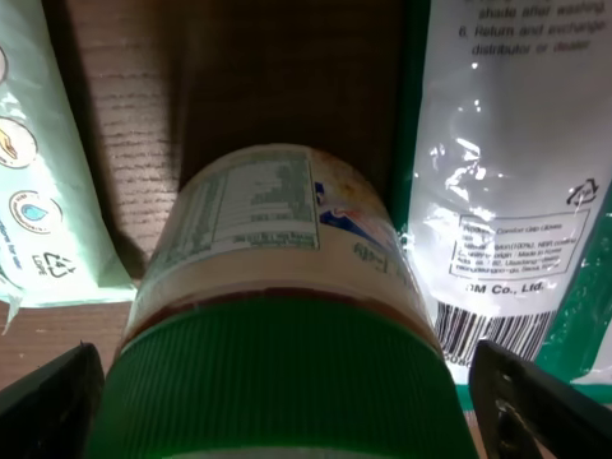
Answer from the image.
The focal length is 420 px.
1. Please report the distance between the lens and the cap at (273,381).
52 mm
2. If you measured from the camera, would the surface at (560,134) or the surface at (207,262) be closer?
the surface at (207,262)
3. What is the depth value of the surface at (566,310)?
134 mm
